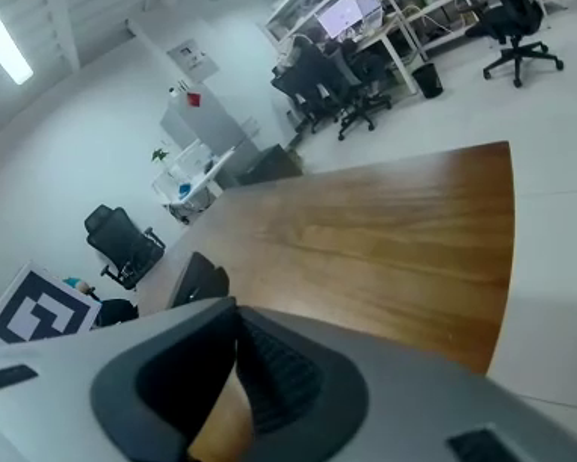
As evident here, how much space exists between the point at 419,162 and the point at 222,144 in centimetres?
201.4

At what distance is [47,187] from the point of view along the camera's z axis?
1.382 m

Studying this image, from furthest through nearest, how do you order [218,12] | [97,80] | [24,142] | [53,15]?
1. [218,12]
2. [97,80]
3. [24,142]
4. [53,15]

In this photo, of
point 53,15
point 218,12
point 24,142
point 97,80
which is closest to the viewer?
point 53,15

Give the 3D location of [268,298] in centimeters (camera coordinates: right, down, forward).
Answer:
(-2.8, 10.2, 34.5)

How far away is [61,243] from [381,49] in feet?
13.595

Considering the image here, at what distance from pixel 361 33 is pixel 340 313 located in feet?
8.788

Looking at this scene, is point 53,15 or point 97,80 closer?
point 53,15

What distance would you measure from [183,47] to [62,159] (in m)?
1.897

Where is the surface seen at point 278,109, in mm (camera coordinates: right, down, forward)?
(-80, -1651, 2846)

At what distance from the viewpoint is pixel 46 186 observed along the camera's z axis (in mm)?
1369

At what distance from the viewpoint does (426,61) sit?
2.097 m

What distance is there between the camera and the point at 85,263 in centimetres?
169.1

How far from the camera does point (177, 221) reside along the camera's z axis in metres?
2.284

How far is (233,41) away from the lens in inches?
92.22

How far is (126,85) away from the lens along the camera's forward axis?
170.6 cm

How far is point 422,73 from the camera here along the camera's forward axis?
1.543m

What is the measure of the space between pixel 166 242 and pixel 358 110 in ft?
7.930

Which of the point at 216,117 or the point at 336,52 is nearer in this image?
the point at 336,52

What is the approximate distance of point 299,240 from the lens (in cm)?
39.8

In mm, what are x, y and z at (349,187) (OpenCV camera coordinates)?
(113, -75, 415)

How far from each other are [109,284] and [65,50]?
2.463 meters

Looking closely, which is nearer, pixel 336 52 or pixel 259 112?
pixel 336 52
